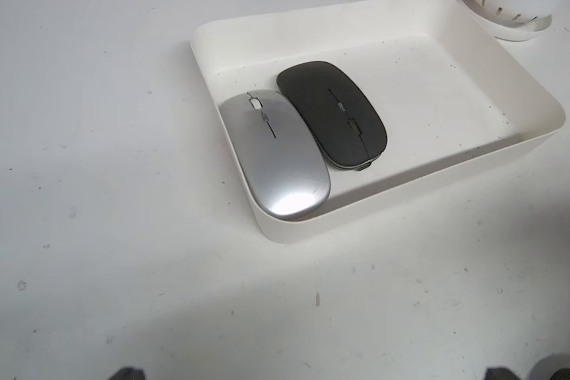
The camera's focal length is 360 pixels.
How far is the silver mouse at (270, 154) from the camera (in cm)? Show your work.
Real size ≈ 5.6 cm
Edge pixels: (240, 167), (313, 137)
Size in the image = sqrt((313 - 240)^2 + (167 - 137)^2) = 79 px
Distance from the camera = focal length * real size / size in the image = 360 * 5.6 / 79 = 25.5 cm
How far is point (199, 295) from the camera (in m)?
0.22
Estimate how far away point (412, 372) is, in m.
0.21
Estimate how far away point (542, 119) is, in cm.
31.7
